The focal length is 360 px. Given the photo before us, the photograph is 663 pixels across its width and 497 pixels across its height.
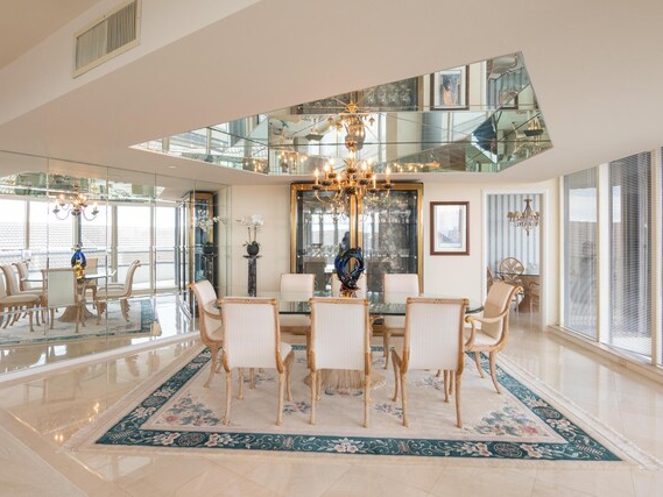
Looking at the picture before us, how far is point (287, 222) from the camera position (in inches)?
232

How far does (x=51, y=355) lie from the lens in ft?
13.2

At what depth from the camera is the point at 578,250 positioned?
509cm

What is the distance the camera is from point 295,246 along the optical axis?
5.57 meters

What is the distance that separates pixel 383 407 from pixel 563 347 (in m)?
3.08

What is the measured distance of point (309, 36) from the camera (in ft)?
5.11

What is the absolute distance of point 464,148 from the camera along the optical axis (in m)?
5.02

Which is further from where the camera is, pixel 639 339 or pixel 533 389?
pixel 639 339

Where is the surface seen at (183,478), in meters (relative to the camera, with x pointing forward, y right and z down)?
(2.05, -0.83, 1.30)

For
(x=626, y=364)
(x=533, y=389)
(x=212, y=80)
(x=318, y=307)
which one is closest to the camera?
(x=212, y=80)

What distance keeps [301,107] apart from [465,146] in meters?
2.41

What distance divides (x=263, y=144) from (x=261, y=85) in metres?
3.09

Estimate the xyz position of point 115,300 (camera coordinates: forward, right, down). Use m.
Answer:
(4.70, -2.79, 0.68)

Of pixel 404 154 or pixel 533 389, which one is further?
pixel 404 154

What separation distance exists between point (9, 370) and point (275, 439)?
10.1 ft

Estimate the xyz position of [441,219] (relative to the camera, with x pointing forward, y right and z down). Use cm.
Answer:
(578, 173, -46)

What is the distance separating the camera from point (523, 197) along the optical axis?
8181 mm

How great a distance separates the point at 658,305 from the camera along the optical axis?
3.68 meters

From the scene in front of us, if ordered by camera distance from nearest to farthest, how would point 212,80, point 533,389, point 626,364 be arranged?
point 212,80 < point 533,389 < point 626,364

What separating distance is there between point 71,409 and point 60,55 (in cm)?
259

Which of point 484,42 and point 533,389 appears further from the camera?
point 533,389

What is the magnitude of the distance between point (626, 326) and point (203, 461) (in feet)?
15.1

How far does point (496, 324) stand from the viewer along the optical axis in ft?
11.2
